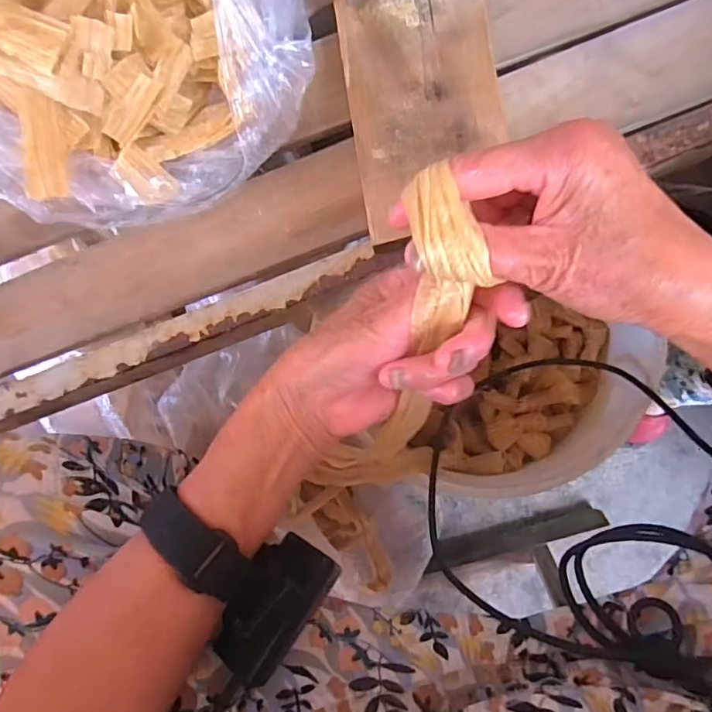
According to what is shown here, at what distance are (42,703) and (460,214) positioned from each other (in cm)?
26.0

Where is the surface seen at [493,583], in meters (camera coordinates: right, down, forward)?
(0.160, 0.267, 0.638)

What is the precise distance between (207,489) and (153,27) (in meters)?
0.270

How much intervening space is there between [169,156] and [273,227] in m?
0.075

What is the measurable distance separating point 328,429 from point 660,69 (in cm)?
28.6

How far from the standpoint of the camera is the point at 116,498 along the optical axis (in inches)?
11.70

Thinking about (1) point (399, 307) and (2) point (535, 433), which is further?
(2) point (535, 433)

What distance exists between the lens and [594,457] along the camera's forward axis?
0.414m

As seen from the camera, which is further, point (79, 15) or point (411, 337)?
point (79, 15)

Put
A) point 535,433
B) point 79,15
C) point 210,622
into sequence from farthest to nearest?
point 535,433 > point 79,15 > point 210,622

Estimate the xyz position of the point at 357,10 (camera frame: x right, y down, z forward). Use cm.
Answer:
(0.0, -20.5, 33.9)

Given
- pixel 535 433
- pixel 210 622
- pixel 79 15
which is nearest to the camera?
pixel 210 622

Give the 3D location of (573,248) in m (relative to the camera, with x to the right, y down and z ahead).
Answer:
(0.084, -0.041, 0.218)

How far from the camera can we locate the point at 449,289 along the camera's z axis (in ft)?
0.819

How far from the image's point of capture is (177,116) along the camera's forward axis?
0.343 meters

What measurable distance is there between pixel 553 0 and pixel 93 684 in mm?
441

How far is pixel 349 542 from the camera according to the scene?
21.73 inches

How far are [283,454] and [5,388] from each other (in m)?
0.215

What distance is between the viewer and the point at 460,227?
0.224 meters

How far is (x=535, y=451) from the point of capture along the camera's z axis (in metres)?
0.502

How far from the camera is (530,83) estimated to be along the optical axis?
0.342 meters

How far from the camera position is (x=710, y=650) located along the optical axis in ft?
0.924
